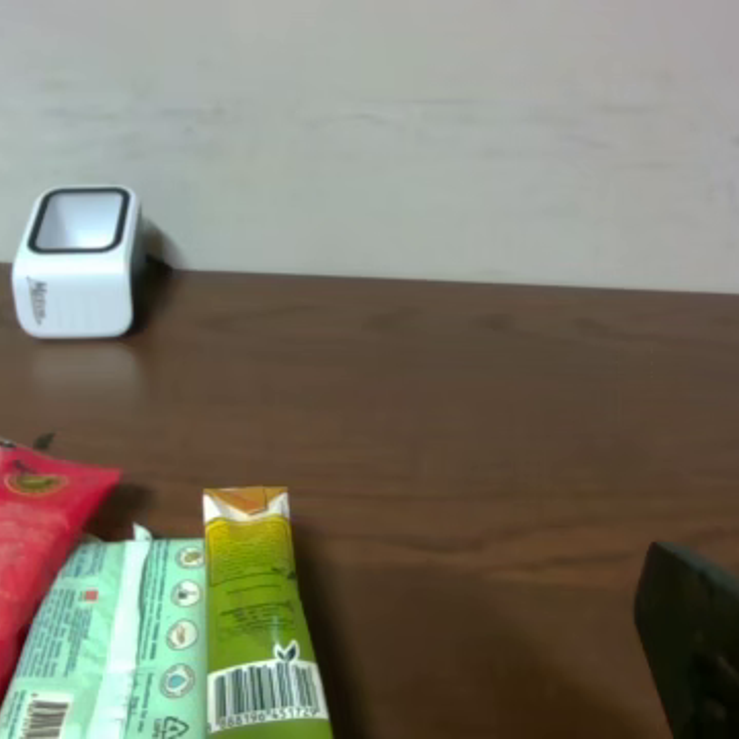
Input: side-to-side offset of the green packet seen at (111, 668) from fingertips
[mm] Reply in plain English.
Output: Roughly 67 millimeters to the left.
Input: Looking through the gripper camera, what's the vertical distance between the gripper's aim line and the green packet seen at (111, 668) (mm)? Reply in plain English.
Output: You need 134 millimeters down.
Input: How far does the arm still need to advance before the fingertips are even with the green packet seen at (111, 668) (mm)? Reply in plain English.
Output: 106 millimeters ahead.
